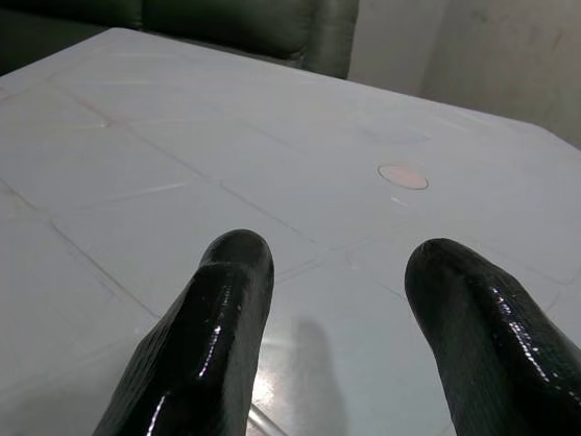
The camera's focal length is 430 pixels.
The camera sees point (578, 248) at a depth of 35 cm.
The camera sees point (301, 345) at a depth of 19 cm.
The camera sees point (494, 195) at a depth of 41 cm.
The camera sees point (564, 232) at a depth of 37 cm.
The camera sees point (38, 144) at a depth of 30 cm.
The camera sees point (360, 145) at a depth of 45 cm.
